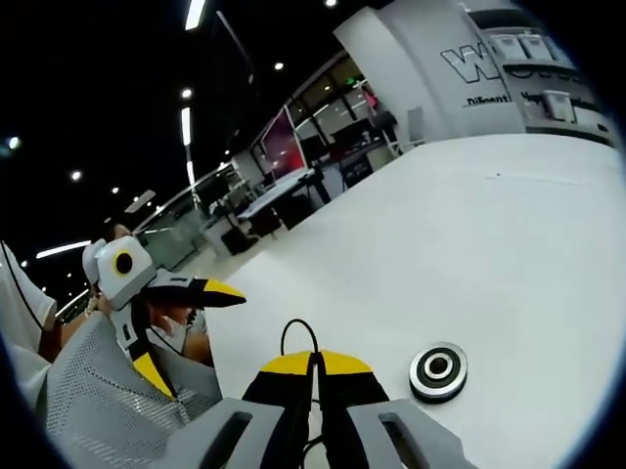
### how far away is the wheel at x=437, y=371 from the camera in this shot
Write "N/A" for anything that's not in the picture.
0.3 ft.

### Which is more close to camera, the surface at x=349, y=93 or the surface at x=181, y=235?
The surface at x=349, y=93.

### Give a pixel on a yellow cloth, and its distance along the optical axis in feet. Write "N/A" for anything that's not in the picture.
N/A

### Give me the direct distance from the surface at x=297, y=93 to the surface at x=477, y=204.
14.0 ft.

